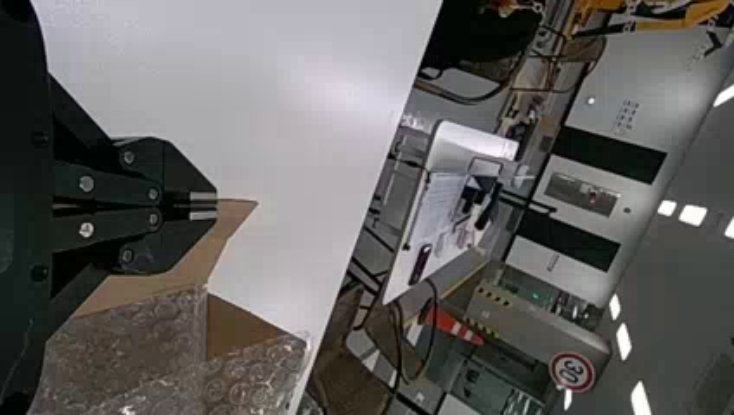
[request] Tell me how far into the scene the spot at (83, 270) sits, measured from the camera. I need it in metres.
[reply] 0.105 m
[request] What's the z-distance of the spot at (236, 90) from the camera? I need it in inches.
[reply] 12.5 in
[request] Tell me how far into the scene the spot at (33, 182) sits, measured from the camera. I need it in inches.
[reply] 3.2 in
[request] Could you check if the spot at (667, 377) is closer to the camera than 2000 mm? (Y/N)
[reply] N
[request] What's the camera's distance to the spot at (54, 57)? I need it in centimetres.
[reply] 21.2 cm
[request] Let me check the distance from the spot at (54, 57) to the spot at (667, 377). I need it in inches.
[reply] 226.2 in
